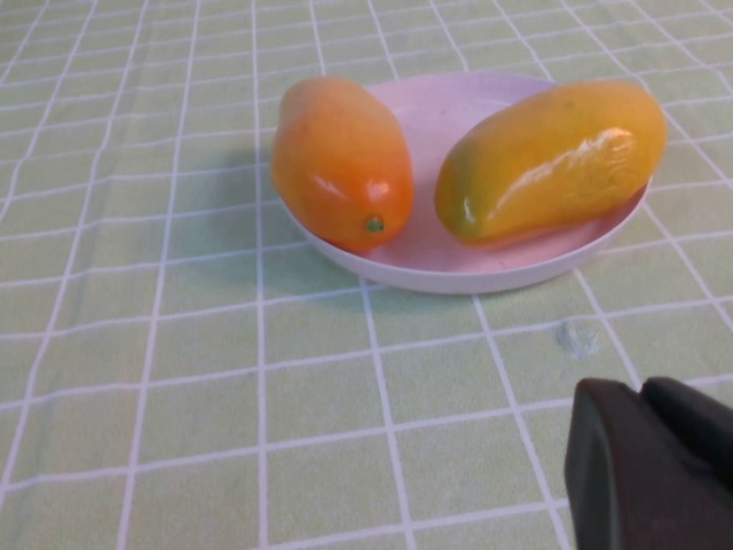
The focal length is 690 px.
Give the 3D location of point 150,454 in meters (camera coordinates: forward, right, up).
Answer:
(0.260, -0.079, -0.064)

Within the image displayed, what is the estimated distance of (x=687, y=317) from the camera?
0.284 meters

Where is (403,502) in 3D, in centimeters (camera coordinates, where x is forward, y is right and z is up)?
(23.5, 1.4, -7.4)

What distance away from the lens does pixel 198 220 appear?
367mm

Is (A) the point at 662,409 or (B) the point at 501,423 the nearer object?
(A) the point at 662,409

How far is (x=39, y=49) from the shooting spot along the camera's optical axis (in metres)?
0.562

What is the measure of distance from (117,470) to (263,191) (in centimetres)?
17.6

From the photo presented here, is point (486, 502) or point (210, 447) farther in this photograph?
point (210, 447)

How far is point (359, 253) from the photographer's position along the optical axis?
12.72 inches

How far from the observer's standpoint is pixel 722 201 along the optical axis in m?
0.337

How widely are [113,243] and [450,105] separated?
20.4 cm

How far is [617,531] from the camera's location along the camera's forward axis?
0.221 ft

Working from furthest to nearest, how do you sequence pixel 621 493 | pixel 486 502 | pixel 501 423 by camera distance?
pixel 501 423 → pixel 486 502 → pixel 621 493

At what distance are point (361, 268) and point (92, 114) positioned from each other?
0.270 meters

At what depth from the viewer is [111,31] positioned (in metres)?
0.574

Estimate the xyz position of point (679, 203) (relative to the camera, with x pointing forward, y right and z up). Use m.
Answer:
(0.339, 0.154, 0.039)

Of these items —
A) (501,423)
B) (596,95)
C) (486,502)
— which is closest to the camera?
(486,502)

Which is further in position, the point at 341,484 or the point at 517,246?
the point at 517,246

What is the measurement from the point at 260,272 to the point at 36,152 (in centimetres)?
20.4

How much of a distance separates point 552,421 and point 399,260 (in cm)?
10.7

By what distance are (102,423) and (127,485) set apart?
3.3cm

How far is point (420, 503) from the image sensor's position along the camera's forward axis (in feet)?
0.769

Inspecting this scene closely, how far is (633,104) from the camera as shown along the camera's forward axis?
0.294 meters
